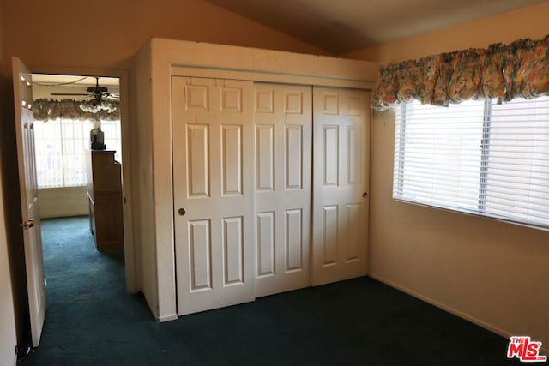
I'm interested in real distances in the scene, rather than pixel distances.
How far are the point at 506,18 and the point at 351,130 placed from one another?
1553 millimetres

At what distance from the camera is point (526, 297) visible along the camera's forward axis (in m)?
2.73

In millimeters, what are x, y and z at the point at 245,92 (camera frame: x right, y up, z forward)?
(-242, 765, 3273)

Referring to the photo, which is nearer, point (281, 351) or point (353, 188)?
point (281, 351)

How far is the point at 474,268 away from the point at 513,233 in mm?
437

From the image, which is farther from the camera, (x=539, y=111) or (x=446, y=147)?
(x=446, y=147)

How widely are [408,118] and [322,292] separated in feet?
5.89

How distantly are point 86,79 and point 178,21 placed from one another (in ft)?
12.6

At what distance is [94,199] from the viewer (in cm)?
531

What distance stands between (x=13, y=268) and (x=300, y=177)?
7.81 feet

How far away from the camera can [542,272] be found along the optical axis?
8.61 feet

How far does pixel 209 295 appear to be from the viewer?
10.8ft

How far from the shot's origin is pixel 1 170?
2.64 meters

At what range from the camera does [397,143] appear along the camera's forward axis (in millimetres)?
3656

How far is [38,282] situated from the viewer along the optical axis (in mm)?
2930

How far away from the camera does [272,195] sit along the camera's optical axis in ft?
11.6

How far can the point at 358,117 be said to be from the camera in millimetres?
3873

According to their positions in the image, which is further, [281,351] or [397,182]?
[397,182]

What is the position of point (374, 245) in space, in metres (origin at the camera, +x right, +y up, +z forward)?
(1.04, -0.65, 4.04)

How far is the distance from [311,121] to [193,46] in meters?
1.26

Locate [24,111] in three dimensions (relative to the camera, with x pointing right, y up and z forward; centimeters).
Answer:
(-174, 50, 271)
